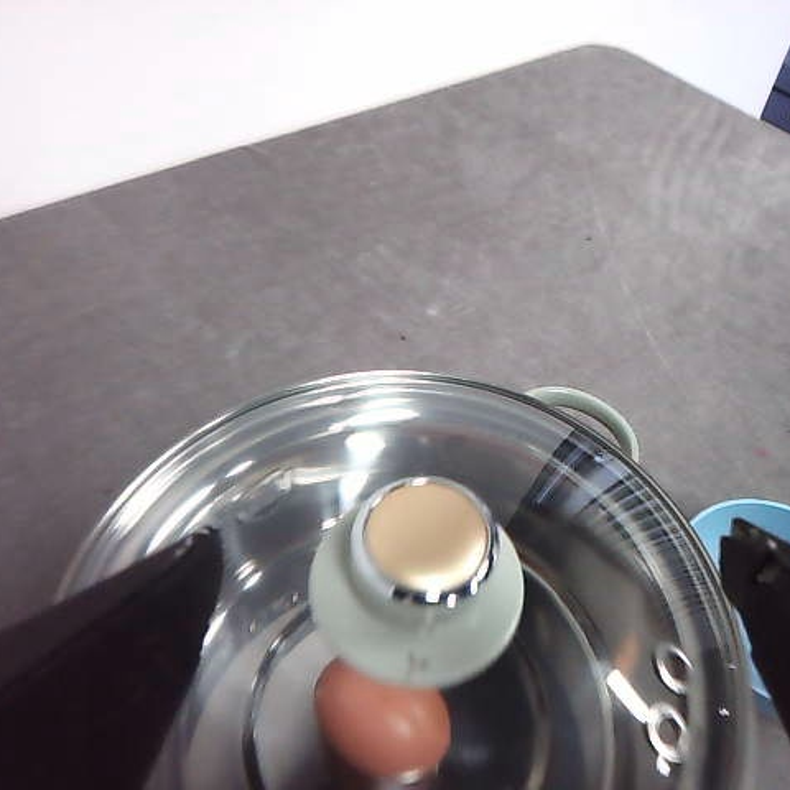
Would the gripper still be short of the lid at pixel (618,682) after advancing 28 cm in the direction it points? no
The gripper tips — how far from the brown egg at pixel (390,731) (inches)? 7.8 in away.
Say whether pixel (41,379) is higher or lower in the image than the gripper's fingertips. Pixel (41,379) is higher in the image.
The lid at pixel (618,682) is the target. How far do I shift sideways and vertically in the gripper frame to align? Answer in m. To center the lid at pixel (618,682) on the tool axis, the gripper moves 0.062 m to the right and 0.156 m down.
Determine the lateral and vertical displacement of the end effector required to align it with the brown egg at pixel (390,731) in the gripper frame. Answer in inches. The gripper should go 1.3 in to the left and 6.2 in down.
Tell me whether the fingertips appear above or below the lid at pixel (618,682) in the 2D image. In the 2D image, the fingertips are above the lid at pixel (618,682).
